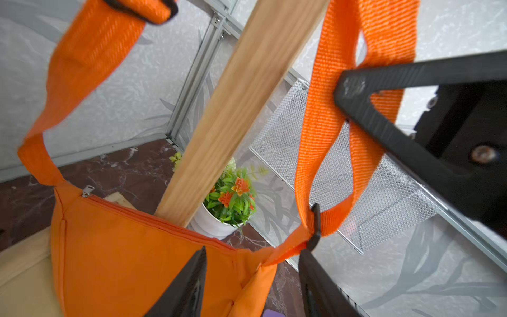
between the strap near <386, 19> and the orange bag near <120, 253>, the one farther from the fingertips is the orange bag.
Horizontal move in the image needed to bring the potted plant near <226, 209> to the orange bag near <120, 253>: left.
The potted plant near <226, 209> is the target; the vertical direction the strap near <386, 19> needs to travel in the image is down.
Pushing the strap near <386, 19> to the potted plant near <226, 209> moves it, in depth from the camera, farther
